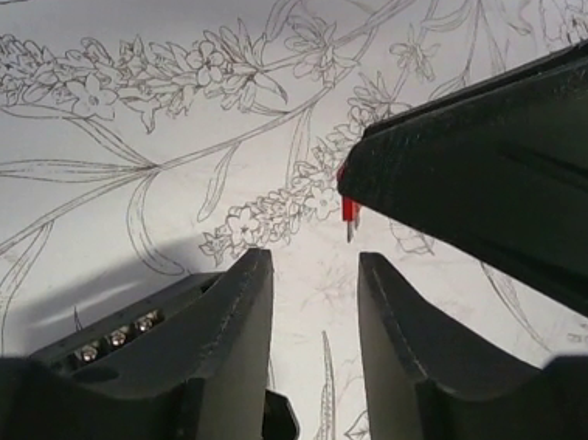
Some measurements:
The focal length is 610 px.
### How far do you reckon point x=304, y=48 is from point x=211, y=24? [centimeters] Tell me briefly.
Best guess: 5.7 cm.

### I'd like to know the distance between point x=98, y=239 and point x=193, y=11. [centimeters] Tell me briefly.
Roughly 12.3 cm.

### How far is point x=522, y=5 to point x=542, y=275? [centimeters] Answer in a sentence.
They're about 39.5 cm apart.

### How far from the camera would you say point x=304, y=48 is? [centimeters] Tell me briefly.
Maybe 34.0 cm.

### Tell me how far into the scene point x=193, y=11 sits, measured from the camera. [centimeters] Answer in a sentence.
I'd say 30.4 cm.

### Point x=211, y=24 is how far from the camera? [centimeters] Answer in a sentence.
Point x=211, y=24 sits about 30.9 cm away.

